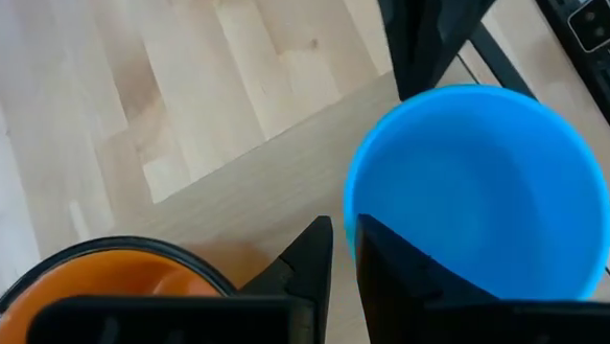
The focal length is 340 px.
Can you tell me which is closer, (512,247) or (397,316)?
(397,316)

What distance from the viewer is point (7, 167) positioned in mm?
392

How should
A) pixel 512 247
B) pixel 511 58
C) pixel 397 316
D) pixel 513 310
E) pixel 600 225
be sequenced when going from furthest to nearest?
1. pixel 511 58
2. pixel 512 247
3. pixel 600 225
4. pixel 397 316
5. pixel 513 310

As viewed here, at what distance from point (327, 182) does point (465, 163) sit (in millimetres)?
85

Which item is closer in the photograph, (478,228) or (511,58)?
(478,228)

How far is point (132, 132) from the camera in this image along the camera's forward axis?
38.2 centimetres

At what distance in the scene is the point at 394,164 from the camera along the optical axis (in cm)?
16.2

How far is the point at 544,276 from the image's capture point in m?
0.122

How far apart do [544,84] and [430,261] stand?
358mm

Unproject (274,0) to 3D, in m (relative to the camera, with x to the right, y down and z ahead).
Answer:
(-0.036, -0.199, 0.391)

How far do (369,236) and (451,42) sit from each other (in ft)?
0.292

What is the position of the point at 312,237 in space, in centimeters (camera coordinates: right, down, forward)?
(0.2, 1.6, 8.4)

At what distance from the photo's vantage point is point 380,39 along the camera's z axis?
0.367 metres

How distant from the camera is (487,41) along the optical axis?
0.348 m

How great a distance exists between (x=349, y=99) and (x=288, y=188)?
7.0 centimetres

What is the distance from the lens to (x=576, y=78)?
32.9 centimetres

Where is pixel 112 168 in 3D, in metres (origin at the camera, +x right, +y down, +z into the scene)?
(-0.212, -0.004, 0.375)

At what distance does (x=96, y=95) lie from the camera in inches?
15.57

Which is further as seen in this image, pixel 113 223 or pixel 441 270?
pixel 113 223

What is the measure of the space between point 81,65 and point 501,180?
0.456 meters

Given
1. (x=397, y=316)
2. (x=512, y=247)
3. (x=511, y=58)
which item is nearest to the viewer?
(x=397, y=316)

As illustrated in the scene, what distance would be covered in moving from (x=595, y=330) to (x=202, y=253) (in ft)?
0.681

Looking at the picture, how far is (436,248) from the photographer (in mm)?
158
